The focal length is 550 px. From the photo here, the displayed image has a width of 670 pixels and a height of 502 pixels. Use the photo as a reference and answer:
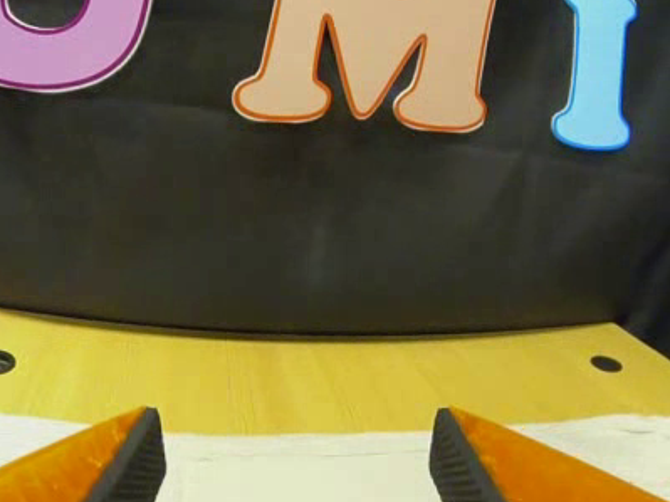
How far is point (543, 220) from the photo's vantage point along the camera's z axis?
66.3cm

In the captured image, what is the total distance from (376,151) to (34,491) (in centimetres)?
53.2

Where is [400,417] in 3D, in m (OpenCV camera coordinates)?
(0.066, 0.189, 0.510)

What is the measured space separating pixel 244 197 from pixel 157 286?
0.151m

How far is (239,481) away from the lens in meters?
0.385

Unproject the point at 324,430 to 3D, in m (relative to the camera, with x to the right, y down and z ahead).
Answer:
(-0.008, 0.189, 0.471)

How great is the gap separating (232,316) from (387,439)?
24.5 centimetres

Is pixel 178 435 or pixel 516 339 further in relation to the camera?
pixel 516 339

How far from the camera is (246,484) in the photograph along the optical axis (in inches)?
15.06

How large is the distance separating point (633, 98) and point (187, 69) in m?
0.574

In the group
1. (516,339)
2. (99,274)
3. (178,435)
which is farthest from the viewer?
(516,339)

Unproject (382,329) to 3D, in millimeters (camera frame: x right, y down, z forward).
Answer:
(59, 114, 671)

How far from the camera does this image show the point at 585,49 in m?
0.584

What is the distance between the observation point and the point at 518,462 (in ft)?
0.396

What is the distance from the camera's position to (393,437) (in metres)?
0.472

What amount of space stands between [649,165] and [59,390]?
781mm

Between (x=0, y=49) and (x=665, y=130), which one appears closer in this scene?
(x=0, y=49)

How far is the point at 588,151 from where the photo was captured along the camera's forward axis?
639 mm

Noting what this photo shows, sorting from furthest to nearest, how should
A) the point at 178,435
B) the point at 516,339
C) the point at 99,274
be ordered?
the point at 516,339
the point at 99,274
the point at 178,435

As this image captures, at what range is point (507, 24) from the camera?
22.17 inches

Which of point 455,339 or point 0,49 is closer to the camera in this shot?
point 0,49

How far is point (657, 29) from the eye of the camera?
0.591 meters
